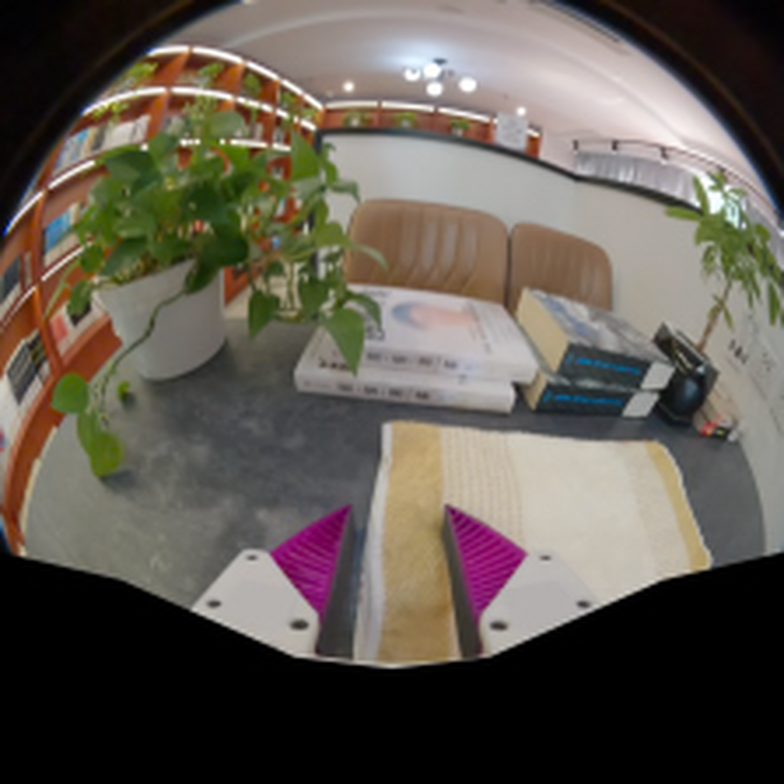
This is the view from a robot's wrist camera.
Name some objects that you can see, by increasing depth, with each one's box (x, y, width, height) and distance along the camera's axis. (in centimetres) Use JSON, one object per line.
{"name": "thick black book", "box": [518, 290, 158, 98], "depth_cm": 25.2}
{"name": "white book", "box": [294, 329, 220, 84], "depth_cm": 27.9}
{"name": "white book", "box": [350, 284, 189, 101], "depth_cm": 30.2}
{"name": "brown leather chair", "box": [346, 200, 162, 104], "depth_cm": 69.1}
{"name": "brown leather chair", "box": [508, 224, 104, 91], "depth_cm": 76.7}

